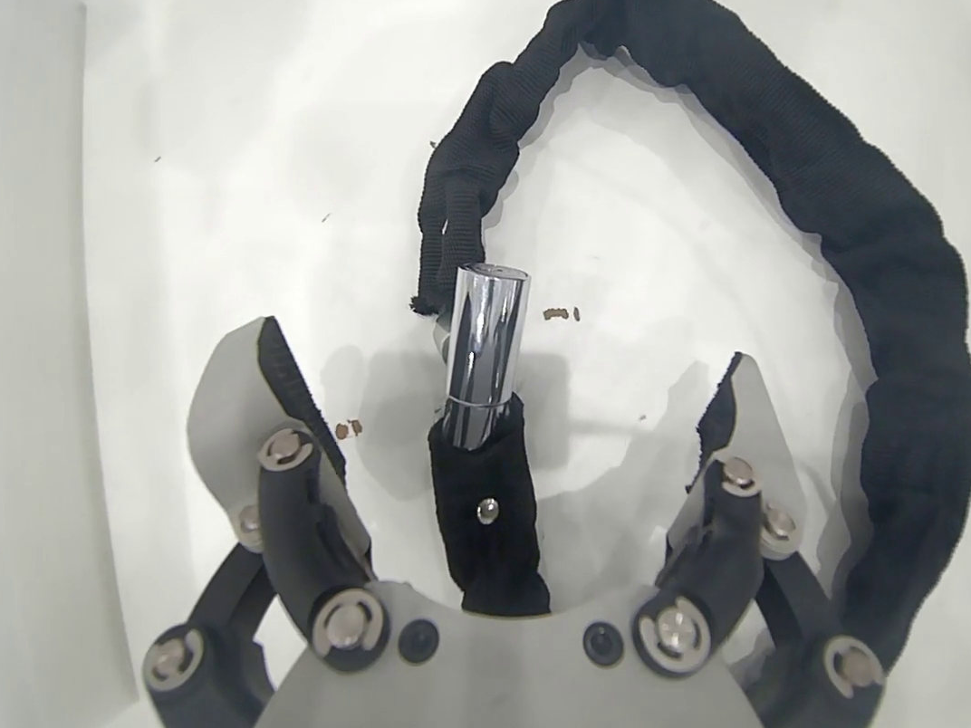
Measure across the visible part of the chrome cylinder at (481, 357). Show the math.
True size ≈ 1.9 cm
Edges: (446, 352), (516, 363)
Size in pixels = √((516 - 446)² + (363 - 352)²) = 71 px
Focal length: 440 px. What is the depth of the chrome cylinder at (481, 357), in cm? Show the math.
Distance from the camera = focal length · true size / size in pixels = 440 · 1.9 / 71 = 11.8 cm
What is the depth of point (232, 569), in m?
0.078
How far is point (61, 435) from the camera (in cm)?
13.8
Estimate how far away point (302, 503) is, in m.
0.072
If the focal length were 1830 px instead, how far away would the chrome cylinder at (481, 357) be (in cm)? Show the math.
Distance from the camera = focal length · true size / size in pixels = 1830 · 1.9 / 71 = 49.0 cm
